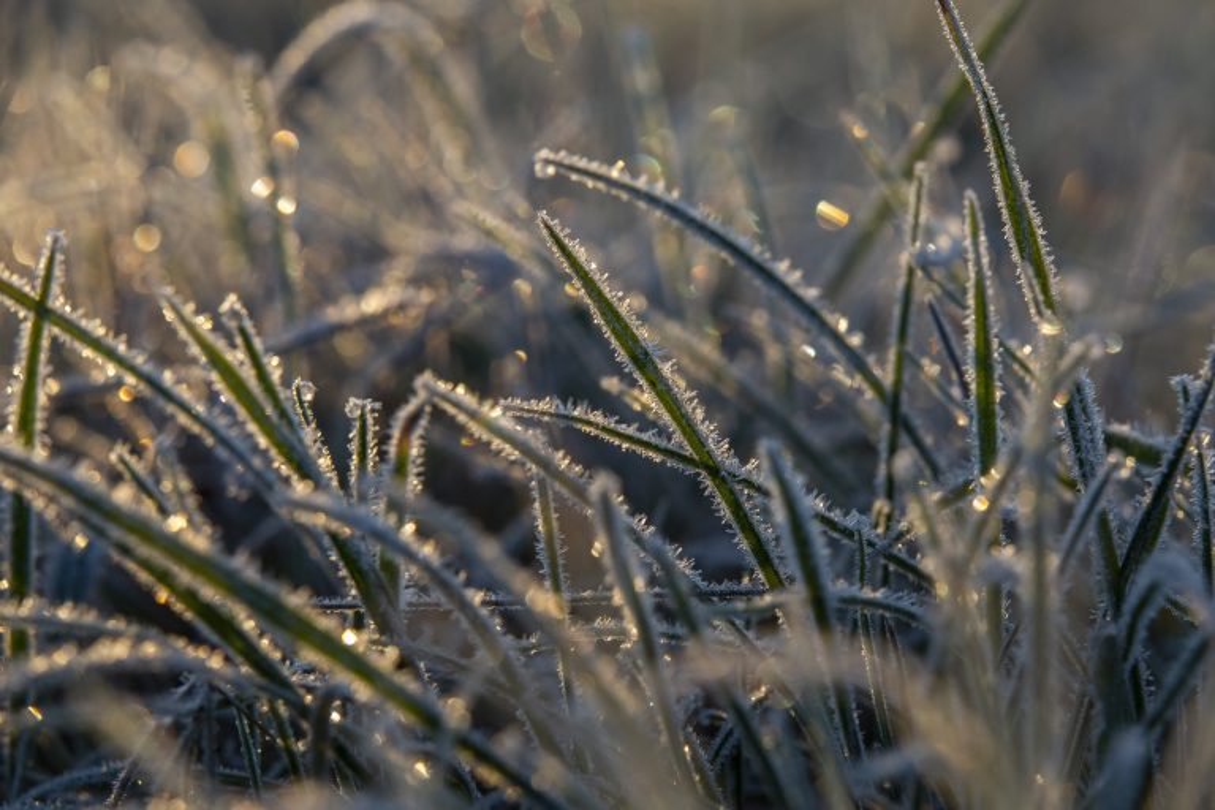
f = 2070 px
camera-to-backlit grass blade @ x=741, y=258 distance: 0.21 m
camera-to-spot at pixel x=1120, y=549 distance: 0.19 m
camera-to-spot at pixel x=244, y=385 distance: 0.19 m
camera-to-spot at pixel x=293, y=446 distance: 0.19 m
camera-to-spot at pixel x=367, y=484 distance: 0.19 m
